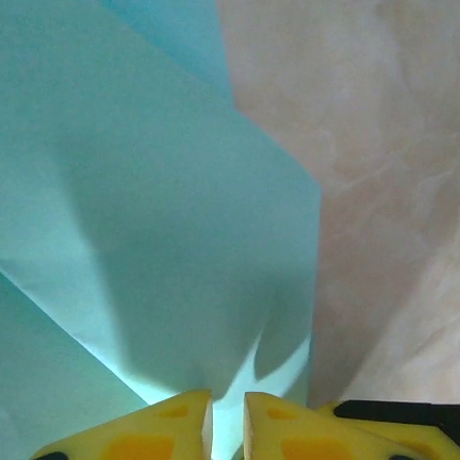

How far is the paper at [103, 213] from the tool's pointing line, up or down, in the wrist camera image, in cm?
up 4.4 centimeters
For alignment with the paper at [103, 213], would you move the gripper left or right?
left
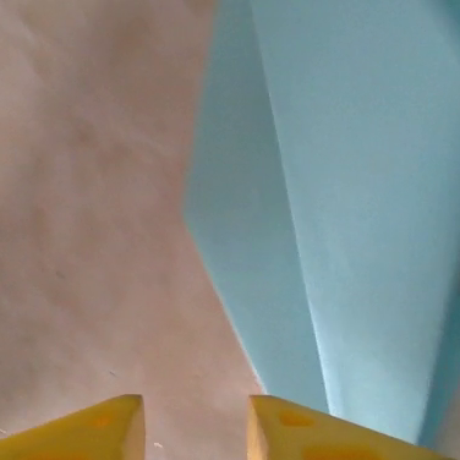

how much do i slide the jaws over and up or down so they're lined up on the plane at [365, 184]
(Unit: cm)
right 5.1 centimeters and up 2.5 centimeters
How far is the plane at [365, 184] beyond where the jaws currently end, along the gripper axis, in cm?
roughly 6.7 centimeters
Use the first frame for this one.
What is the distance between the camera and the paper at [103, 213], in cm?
roughly 8.2 centimeters
